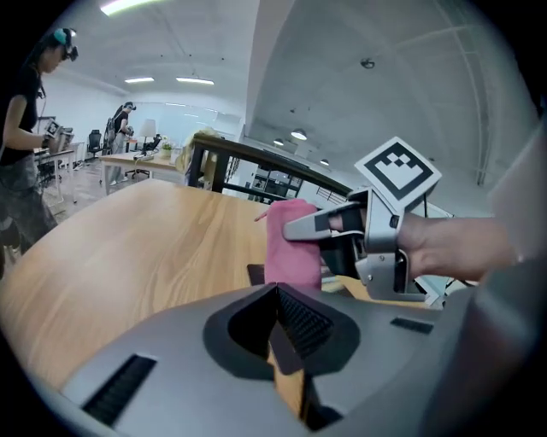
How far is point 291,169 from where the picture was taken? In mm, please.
718 millimetres.

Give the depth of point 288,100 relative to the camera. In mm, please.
3160 millimetres.

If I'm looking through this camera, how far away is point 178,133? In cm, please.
324.7 centimetres.

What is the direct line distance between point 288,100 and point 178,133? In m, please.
3.776 metres.

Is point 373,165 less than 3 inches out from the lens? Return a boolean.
False

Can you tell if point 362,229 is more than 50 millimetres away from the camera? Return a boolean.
True

